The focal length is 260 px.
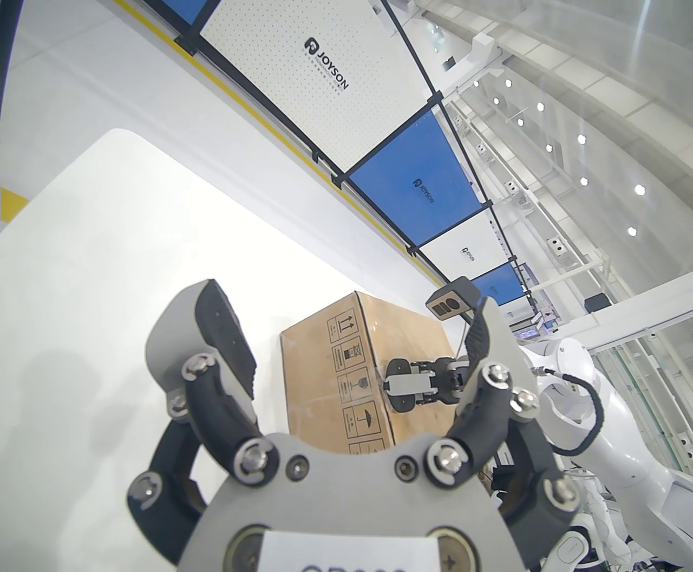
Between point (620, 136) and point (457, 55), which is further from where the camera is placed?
point (457, 55)

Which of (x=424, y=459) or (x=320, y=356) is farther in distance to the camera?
(x=320, y=356)

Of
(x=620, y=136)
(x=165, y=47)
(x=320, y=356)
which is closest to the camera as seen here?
(x=320, y=356)

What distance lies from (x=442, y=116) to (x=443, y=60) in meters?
4.488

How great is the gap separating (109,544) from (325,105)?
2.440 metres

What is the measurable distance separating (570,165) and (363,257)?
5.893 meters

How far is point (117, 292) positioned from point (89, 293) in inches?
0.97

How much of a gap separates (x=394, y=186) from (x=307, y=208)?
1.142 metres

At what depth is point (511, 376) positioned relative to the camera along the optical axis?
0.264 ft

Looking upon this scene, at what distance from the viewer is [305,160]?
7.402 feet

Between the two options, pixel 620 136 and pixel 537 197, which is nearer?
pixel 620 136

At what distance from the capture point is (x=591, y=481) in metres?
1.217

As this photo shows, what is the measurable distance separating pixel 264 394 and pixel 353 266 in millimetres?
1776

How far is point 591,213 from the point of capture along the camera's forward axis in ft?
17.074

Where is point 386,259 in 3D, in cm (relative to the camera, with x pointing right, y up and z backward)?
(35.8, 28.2, -271.3)

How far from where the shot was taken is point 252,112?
188.6 centimetres

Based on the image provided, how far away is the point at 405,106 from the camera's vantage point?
2044 mm

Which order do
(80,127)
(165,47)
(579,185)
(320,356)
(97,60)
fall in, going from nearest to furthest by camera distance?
(320,356), (80,127), (97,60), (165,47), (579,185)

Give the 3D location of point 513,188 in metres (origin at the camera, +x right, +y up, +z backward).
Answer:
(3.564, 2.159, -5.616)

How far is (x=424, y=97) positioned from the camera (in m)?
2.002

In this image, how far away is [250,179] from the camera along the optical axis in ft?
5.094

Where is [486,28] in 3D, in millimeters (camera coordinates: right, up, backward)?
(2864, 5503, -5068)

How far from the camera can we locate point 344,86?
1903 millimetres
